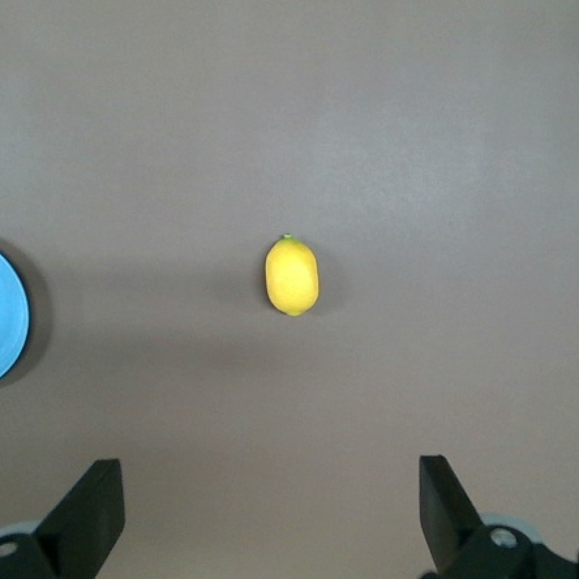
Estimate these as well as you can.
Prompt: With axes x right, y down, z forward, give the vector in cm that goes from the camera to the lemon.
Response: (-1.4, 0.1, 54.8)

